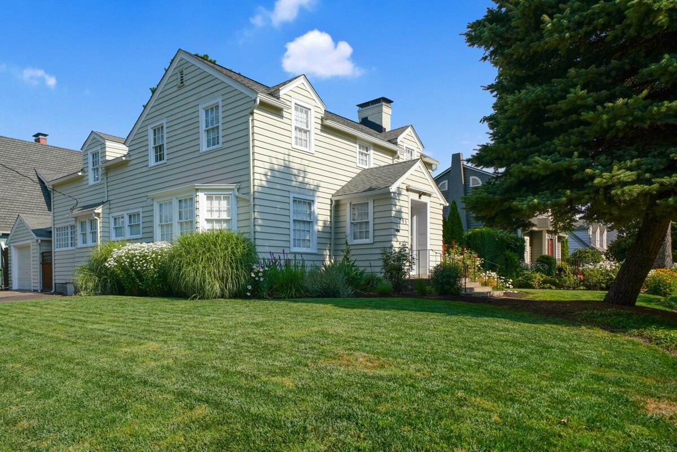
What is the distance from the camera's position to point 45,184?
2509 centimetres

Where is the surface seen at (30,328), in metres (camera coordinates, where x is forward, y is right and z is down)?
(7.24, -4.83, 1.60)

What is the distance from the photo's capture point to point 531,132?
29.1 feet

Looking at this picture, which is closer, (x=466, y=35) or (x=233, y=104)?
(x=466, y=35)

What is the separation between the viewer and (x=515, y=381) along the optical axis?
157 inches

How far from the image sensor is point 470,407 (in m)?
3.39

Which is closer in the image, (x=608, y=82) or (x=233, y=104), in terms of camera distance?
(x=608, y=82)

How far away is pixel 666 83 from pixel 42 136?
108ft

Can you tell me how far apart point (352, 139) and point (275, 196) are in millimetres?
4451

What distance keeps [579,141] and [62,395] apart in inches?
321

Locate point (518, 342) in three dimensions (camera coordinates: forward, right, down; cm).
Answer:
(554, 216, 140)

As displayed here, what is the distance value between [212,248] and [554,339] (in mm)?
8098

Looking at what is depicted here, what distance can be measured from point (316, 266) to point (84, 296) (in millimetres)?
6532

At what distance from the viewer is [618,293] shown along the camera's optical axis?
903 centimetres

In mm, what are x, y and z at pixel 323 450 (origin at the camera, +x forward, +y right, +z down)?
(2832, -92, 1380)

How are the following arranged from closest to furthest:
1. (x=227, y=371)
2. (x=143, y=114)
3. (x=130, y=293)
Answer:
(x=227, y=371) → (x=130, y=293) → (x=143, y=114)

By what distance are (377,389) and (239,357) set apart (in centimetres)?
175

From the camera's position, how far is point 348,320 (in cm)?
696

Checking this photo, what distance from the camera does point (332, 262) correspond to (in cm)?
1504

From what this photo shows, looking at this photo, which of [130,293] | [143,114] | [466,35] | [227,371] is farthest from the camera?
[143,114]

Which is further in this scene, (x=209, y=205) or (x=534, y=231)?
(x=534, y=231)

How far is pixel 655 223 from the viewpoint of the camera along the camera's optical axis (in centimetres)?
845

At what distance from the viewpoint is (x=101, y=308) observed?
29.9ft
